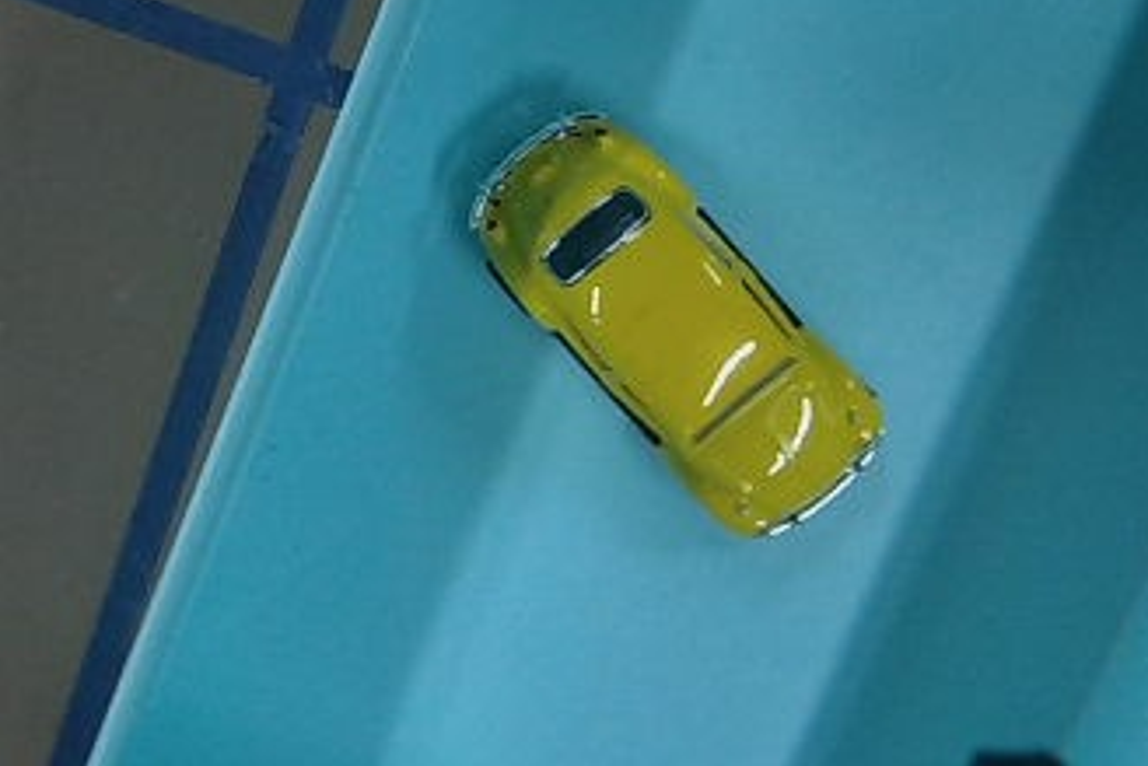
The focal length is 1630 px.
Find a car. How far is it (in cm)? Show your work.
Location: (593, 229)
Opposite edges: (517, 152), (836, 496)
Span in the image = sqrt((836 - 517)^2 + (496 - 152)^2) = 469 px
Actual span: about 10.9 cm
Distance from the camera = focal length * actual span / span in the image = 1630 * 10.9 / 469 = 37.9 cm
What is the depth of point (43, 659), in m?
0.41
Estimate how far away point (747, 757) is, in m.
0.41
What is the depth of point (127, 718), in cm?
30.8
